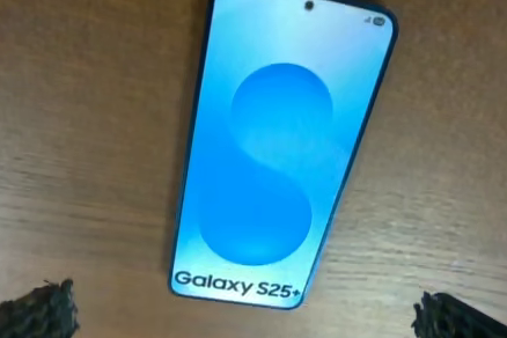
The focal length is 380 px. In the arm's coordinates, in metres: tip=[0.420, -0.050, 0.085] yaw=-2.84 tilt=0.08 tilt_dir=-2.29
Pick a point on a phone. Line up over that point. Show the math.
Phone: pixel (300, 44)
Spot straight below the gripper: (237, 176)
Offset right in the image ≈ 0.024 m
Offset up in the image ≈ 0.057 m
Image right, in the arm's axes = (cos(yaw), sin(yaw)) = (cos(-2.84), sin(-2.84)) = (-0.955, -0.297)
Image up, in the arm's axes = (-sin(yaw), cos(yaw)) = (0.297, -0.955)
Move = offset right × image right + offset up × image up = 0.024 × (-0.955, -0.297) + 0.057 × (0.297, -0.955) = (-0.006, -0.062) m
Target = tip + move = (0.420, -0.050) + (-0.006, -0.062) = (0.414, -0.112) m
Distance to move = √((-0.006)² + (-0.062)²) = 0.062 m
Lined up before the move (within 0.02 m)? 0.062 ≥ 0.02, so no
